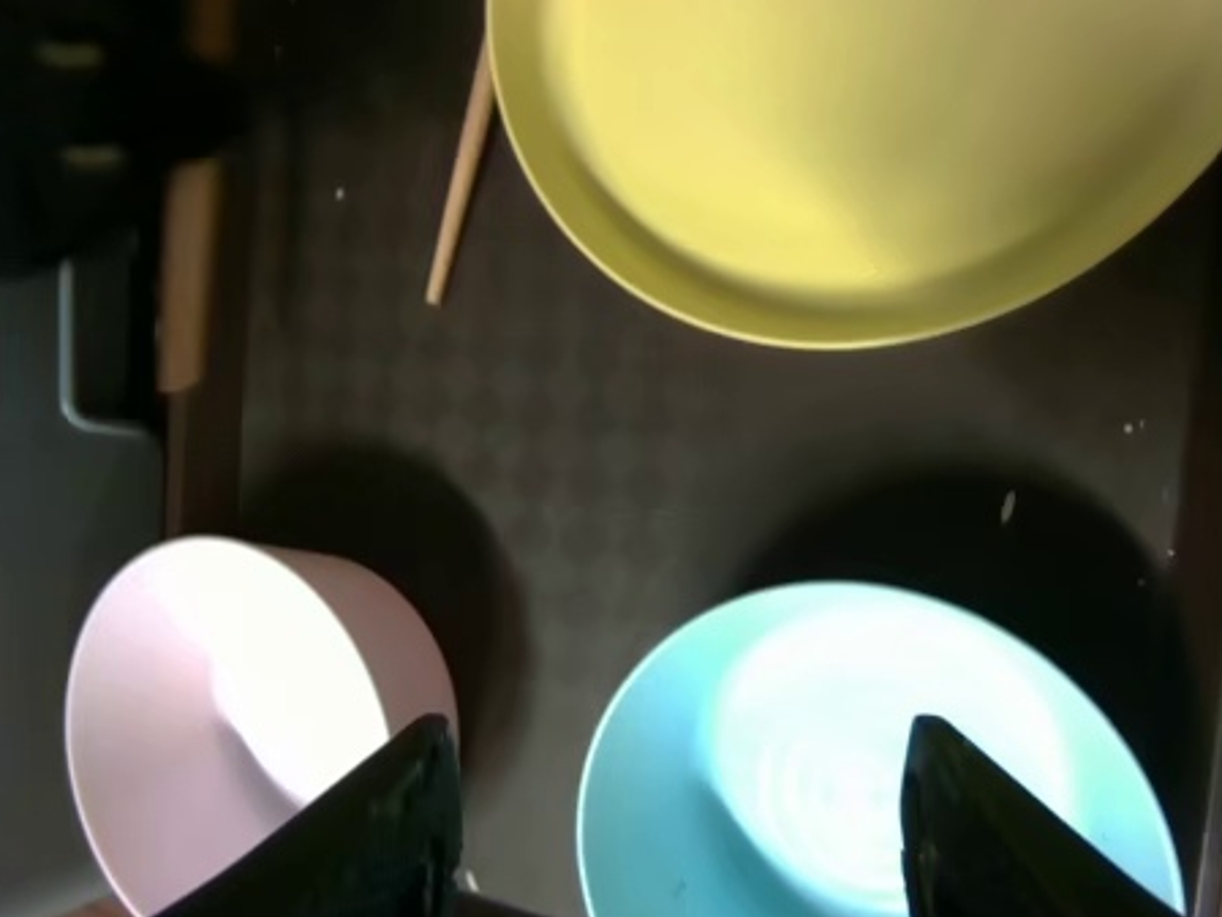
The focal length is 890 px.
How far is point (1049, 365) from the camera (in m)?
0.202
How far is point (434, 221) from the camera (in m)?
0.260
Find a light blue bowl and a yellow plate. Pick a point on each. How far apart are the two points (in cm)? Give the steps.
Light blue bowl: at (711, 882), depth ≈ 21.9 cm
Yellow plate: at (836, 159), depth ≈ 21.5 cm
Offset in the image plane ≈ 18.1 cm
Depth offset = 21.9 - 21.5 = 0.4 cm
Total distance = √(offset in the image plane² + depth offset²) = √(18.1² + 0.4²) = 18.1 cm
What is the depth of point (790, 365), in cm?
22.3
